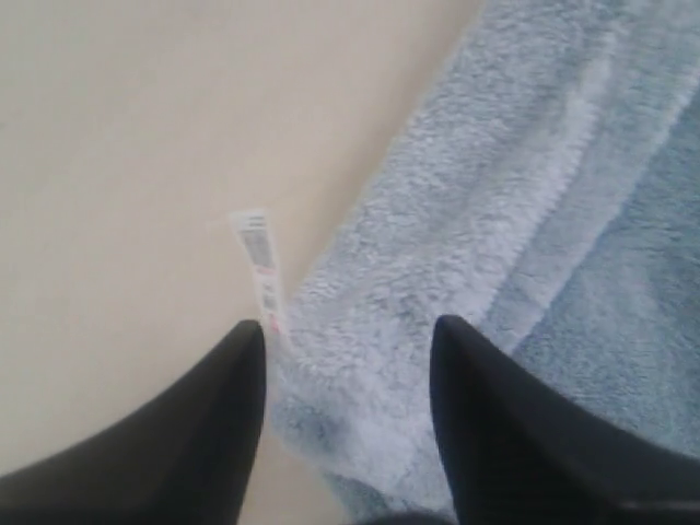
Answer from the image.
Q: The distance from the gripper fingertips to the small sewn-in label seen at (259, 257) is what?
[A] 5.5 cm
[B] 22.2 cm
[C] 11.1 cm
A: [C] 11.1 cm
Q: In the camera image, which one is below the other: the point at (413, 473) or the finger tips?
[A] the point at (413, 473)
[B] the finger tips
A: [A] the point at (413, 473)
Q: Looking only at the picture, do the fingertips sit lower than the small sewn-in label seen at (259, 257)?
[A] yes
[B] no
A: [A] yes
